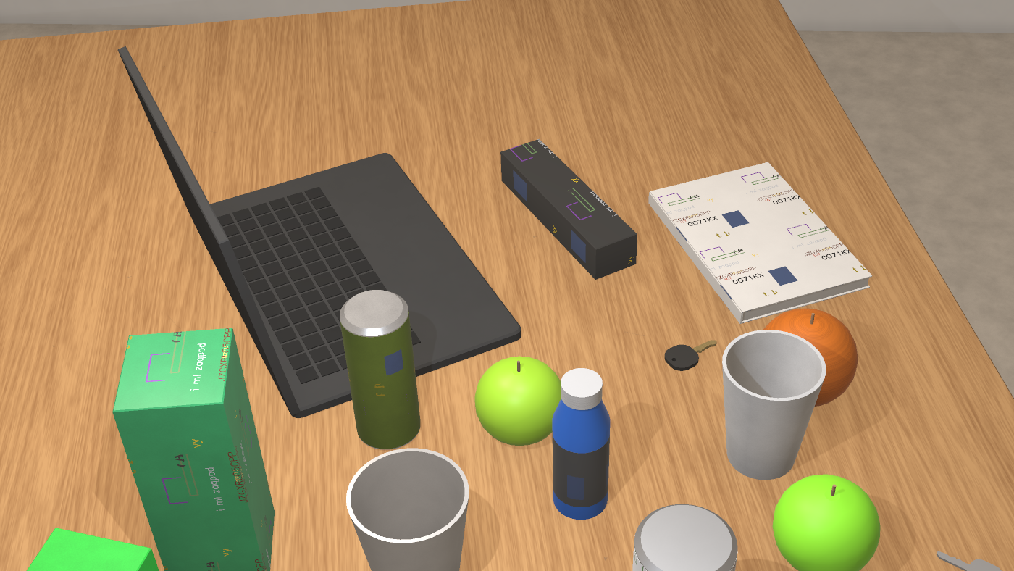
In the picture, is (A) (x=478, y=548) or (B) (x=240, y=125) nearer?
(A) (x=478, y=548)

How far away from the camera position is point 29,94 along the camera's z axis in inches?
58.77

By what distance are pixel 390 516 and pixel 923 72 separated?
8.383 ft

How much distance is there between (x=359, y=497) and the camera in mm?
911

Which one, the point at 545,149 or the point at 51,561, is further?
the point at 545,149

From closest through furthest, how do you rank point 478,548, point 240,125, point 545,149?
point 478,548 < point 545,149 < point 240,125

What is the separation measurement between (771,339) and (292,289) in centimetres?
44.9

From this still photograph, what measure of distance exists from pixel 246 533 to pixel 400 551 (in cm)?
12.0

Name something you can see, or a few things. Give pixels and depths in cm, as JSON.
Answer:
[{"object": "key", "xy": [685, 355], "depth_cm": 112.3}, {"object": "cup", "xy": [410, 511], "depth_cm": 95.3}]

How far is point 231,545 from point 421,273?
0.368 m

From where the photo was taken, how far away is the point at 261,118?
143.9cm

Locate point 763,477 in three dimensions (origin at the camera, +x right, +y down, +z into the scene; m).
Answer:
(0.203, 0.152, 1.016)

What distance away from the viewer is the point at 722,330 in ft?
3.777

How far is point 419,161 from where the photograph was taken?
4.480ft

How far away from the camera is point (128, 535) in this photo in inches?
39.17

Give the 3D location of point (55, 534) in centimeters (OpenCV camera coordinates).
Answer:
(-30.6, 16.9, 87.2)

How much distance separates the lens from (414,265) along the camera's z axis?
1215mm

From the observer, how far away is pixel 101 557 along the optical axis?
0.856 m
